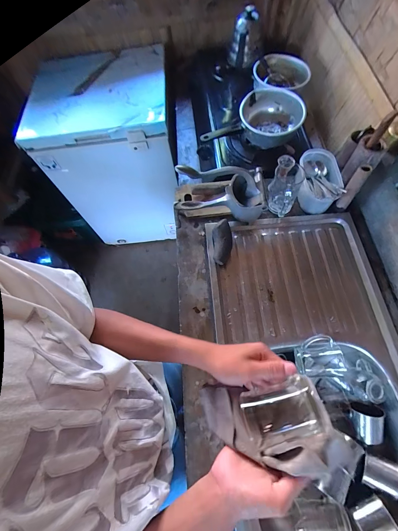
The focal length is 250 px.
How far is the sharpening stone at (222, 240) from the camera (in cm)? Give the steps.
Opposite edges: (221, 220), (224, 266)
Physical size ≈ 12.0 cm
Apparent size = √((224 - 221)² + (266 - 220)²) = 46 px
Distance = focal length · physical size / apparent size = 250 · 12.0 / 46 = 65.2 cm
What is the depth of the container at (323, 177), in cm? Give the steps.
Opposite edges: (320, 148), (320, 214)
Physical size ≈ 18.5 cm
Apparent size = 214 - 148 = 66 px
Distance = focal length · physical size / apparent size = 250 · 18.5 / 66 = 70.1 cm
